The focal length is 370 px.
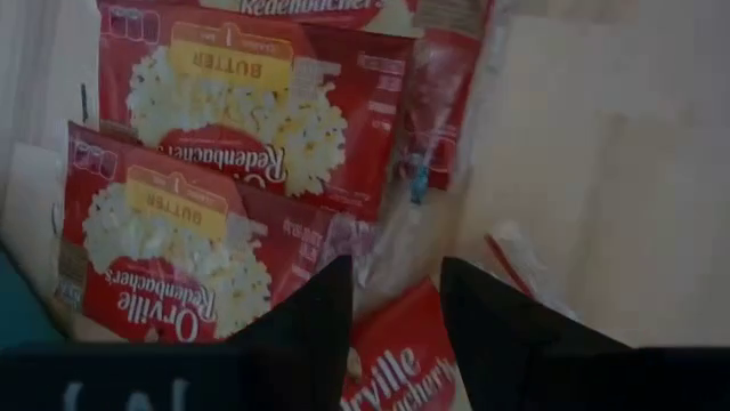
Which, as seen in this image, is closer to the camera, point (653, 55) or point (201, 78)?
point (653, 55)

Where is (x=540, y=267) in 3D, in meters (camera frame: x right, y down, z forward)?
(0.073, 0.024, 0.155)

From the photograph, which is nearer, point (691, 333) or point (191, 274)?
point (691, 333)

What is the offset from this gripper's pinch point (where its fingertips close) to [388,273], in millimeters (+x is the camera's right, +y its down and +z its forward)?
(-1, 10, 61)

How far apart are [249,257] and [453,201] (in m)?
0.095

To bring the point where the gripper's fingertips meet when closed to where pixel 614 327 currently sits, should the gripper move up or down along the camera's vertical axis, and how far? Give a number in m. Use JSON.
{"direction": "down", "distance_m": 0.029}

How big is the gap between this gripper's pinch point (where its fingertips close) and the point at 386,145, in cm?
6.0

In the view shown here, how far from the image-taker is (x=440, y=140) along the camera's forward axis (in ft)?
0.506

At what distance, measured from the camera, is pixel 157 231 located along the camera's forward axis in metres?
0.182

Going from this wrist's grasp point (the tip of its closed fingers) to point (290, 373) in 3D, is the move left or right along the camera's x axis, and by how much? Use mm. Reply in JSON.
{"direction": "left", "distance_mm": 20}

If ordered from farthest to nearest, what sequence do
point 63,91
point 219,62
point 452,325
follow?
1. point 63,91
2. point 219,62
3. point 452,325

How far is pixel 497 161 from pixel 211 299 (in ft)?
0.474

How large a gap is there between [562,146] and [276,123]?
4.78 inches

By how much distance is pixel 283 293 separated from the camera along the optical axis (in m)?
0.164

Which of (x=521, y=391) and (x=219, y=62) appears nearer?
(x=521, y=391)

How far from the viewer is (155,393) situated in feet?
0.114

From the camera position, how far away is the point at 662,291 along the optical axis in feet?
0.473

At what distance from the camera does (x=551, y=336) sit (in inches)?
2.39

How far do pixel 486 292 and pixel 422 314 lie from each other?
0.270ft

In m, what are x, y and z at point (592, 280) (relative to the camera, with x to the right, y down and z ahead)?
(0.092, 0.029, 0.150)

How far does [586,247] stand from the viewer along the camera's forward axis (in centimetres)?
15.0

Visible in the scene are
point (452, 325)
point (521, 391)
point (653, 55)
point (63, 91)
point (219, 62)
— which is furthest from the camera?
point (63, 91)

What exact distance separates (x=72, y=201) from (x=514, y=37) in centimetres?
23.7

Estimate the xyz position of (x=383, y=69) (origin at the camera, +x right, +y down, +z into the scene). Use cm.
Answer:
(0.6, -5.6, 14.7)

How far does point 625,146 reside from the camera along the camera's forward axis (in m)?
0.146

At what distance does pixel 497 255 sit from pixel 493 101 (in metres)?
0.065

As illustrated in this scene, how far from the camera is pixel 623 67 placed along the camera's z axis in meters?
0.145
